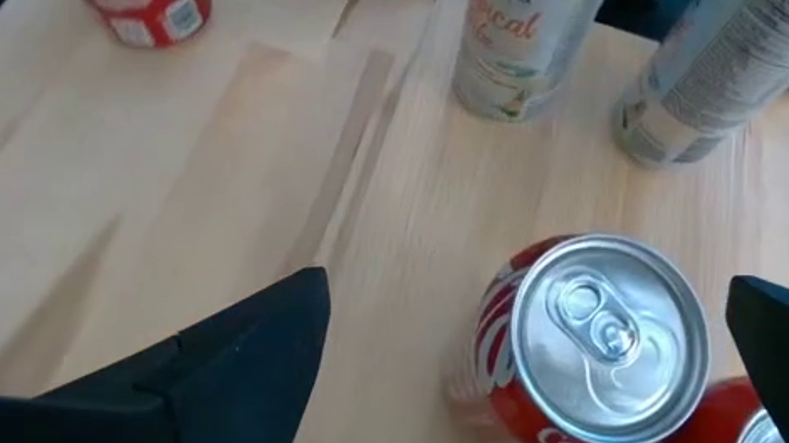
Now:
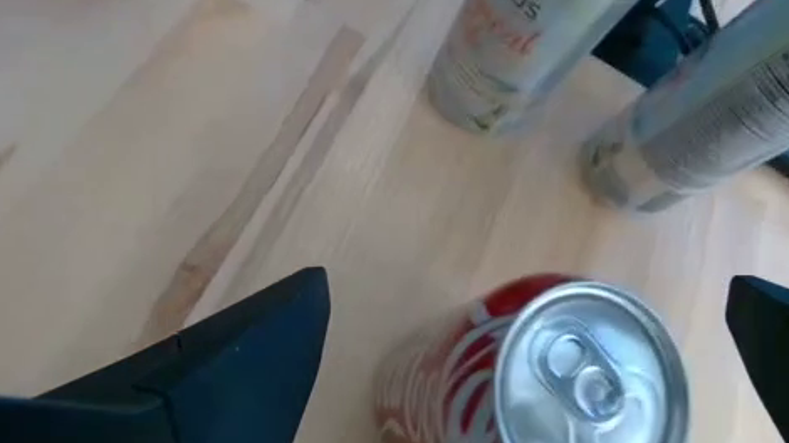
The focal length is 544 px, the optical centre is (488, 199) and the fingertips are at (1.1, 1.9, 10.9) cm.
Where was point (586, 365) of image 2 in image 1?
[601, 309]
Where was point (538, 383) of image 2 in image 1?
[555, 327]
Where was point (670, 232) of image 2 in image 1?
[717, 176]
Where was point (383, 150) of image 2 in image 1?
[425, 154]
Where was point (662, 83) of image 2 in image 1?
[671, 34]
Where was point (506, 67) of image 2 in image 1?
[516, 54]
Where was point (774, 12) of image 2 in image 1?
out of view
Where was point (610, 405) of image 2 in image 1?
[625, 344]
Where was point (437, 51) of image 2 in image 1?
[457, 53]
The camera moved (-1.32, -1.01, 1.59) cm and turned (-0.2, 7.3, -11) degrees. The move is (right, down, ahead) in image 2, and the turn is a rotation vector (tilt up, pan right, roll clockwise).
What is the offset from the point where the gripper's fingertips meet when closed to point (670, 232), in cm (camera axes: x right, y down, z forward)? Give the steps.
Match in image 1: (717, 176)
Lens distortion: small
Without the rotation = (717, 176) rotated by (0.2, -7.3, 11) degrees = (640, 211)
Shift in x = 640 - 670 = -30 px
Pixels from centre = 640 - 488 = 152 px
Depth = (focal length · move right - pixels from centre · move ahead) / shift = (544 · (-1.32) - 152 · 1.59) / (-30) = (-718.08 - 241.68) / (-30) = -959.76 / (-30) = 32.0 cm
Right of the camera = (x - centre x) · depth / focal length = (670 - 488) · 32.0 / 544 = 10.7 cm
Down from the camera = (y - centre y) · depth / focal length = (232 - 199) · 32.0 / 544 = 1.9 cm
From the fingertips = (right, down, depth) - fingertips = (10.7, 1.9, 32.0) - (1.1, 1.9, 10.9) = (9.6, 0.0, 21.1) cm
Between the fingers? no
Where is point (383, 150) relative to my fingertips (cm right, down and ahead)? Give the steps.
Match in image 1: (425, 154)
Lens distortion: small
Without the rotation = (425, 154) rotated by (0.2, -7.3, 11) degrees = (364, 133)
Shift in x = 364 - 383 = -19 px
Pixels from centre = 364 - 488 = -124 px
Depth = (focal length · move right - pixels from centre · move ahead) / shift = (544 · (-1.32) - (-124) · 1.59) / (-19) = (-718.08 - (-197.16)) / (-19) = -520.92 / (-19) = 27.4 cm
Right of the camera = (x - centre x) · depth / focal length = (383 - 488) · 27.4 / 544 = -5.3 cm
Down from the camera = (y - centre y) · depth / focal length = (150 - 199) · 27.4 / 544 = -2.5 cm
From the fingertips = (right, down, depth) - fingertips = (-5.3, -2.5, 27.4) - (1.1, 1.9, 10.9) = (-6.4, -4.4, 16.5) cm
Between the fingers? no
